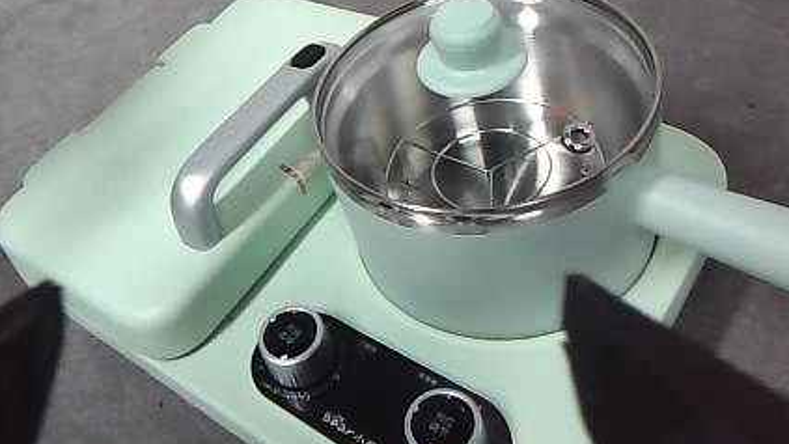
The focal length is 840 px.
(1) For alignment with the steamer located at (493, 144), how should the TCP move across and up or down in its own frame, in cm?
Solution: 8.5 centimetres to the right / 8.9 centimetres down
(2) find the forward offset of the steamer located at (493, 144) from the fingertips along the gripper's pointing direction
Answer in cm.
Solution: 25.6 centimetres
